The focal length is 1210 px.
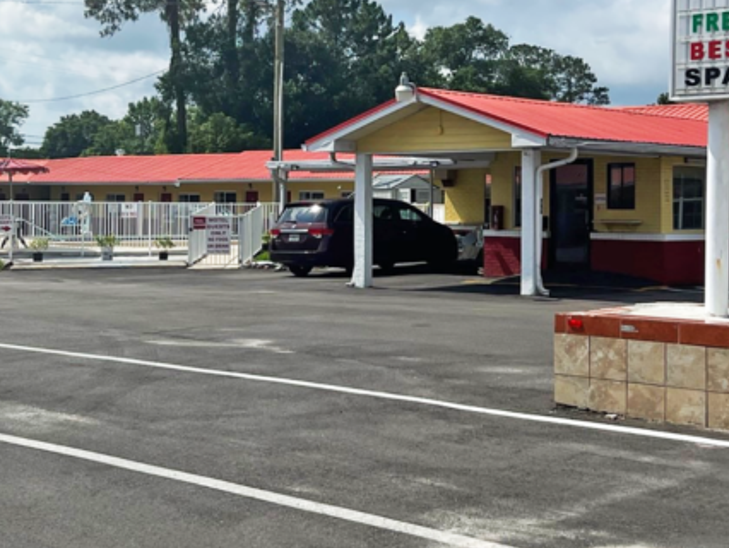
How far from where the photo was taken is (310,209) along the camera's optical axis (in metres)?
26.8

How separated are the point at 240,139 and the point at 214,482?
195 ft

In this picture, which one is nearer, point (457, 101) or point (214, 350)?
point (214, 350)

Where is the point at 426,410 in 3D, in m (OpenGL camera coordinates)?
(0.48, -1.04, -9.41)

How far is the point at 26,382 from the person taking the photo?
10.6 metres

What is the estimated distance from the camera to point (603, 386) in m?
9.31

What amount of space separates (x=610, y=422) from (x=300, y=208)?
1848 centimetres

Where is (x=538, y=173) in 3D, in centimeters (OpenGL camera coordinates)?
(310, 180, -2153)

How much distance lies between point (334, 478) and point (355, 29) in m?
72.4

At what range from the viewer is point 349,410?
9.37 m

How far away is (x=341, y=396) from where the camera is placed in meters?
9.98

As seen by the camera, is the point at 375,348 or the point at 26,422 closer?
the point at 26,422

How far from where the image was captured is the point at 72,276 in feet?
89.9

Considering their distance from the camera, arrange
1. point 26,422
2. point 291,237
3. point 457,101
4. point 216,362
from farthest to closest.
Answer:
point 291,237, point 457,101, point 216,362, point 26,422

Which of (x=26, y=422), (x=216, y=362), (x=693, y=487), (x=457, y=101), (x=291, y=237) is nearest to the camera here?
(x=693, y=487)

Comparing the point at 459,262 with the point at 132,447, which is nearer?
the point at 132,447

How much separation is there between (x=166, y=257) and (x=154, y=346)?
67.1ft

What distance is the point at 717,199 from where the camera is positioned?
9.36 meters

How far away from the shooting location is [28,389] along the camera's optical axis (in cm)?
1027

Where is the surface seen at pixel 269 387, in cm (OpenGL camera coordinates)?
(-82, -96, -1042)

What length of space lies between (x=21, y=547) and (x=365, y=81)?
6887 cm

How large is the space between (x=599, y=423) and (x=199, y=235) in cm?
2333

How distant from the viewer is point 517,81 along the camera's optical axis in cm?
7521
